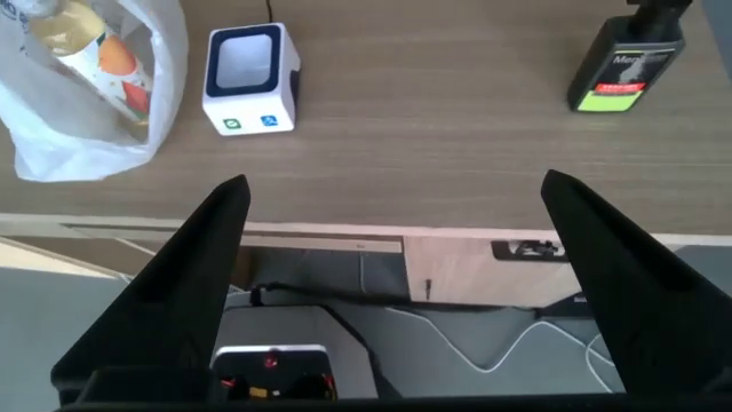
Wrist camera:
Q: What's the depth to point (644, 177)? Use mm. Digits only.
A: 382
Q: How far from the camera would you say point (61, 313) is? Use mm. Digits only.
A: 1185
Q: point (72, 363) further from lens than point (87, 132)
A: no
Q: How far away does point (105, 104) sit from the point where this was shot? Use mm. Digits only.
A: 450
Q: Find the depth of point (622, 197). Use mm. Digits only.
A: 377
